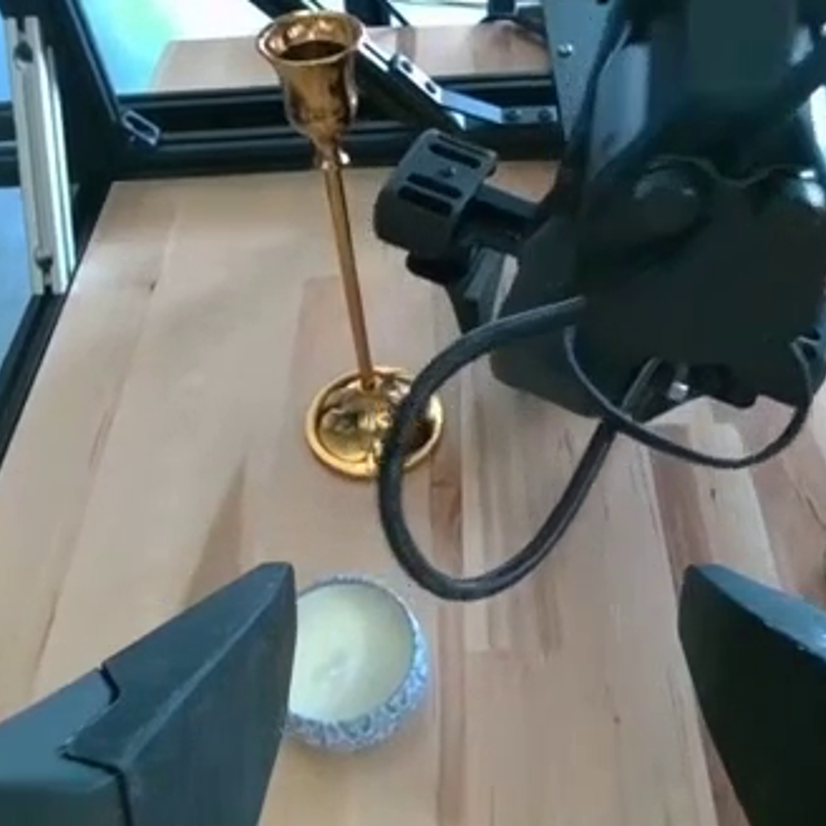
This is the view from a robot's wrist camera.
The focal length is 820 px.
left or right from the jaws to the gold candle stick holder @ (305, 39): Left.
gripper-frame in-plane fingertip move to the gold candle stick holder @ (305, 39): 0.049 m to the left and 0.088 m up.
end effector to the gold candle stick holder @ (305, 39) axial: 0.184 m.
